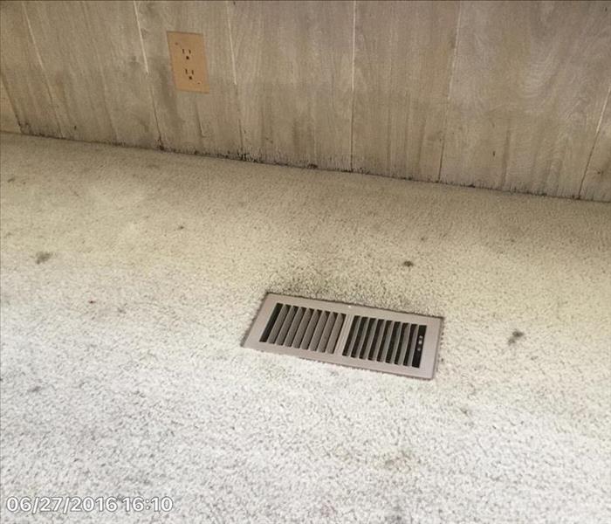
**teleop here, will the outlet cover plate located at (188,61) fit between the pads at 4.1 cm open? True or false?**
False

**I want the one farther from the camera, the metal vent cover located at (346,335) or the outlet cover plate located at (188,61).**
outlet cover plate

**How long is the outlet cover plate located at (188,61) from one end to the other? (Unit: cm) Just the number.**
11

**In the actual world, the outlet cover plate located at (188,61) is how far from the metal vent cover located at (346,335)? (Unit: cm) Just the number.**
62

